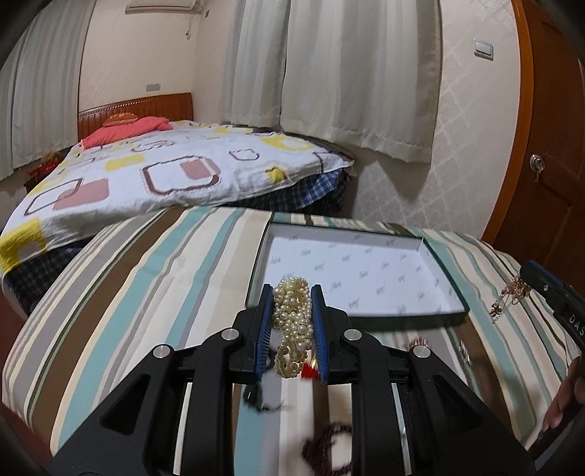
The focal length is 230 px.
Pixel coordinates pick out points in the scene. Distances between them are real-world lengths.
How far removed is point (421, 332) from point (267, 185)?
66.0cm

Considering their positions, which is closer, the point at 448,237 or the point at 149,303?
the point at 149,303

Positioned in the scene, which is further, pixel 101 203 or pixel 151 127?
pixel 151 127

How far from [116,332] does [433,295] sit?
48.7 cm

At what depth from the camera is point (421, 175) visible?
0.840m

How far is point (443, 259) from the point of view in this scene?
412 millimetres

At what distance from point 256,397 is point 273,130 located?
55.30 inches

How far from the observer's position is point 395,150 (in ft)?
2.649

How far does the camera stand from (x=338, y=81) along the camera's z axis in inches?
31.87

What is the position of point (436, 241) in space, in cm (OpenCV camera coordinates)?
(35.3, 1.5, 47.5)

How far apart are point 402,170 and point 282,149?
1.809 feet

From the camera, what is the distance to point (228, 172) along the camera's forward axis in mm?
724

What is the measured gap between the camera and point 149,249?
359 mm

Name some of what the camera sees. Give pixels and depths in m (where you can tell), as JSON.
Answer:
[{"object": "striped cloth", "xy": [146, 275], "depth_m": 0.303}, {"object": "pearl bracelet", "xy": [293, 319]}, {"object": "shallow white-lined box", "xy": [366, 271], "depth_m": 0.371}, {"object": "gold chain", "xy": [512, 293]}]

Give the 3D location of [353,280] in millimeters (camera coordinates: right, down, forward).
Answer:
(97, 71, 349)

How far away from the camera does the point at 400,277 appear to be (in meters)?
0.362

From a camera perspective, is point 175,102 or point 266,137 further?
point 175,102

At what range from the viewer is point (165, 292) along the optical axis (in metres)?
0.283
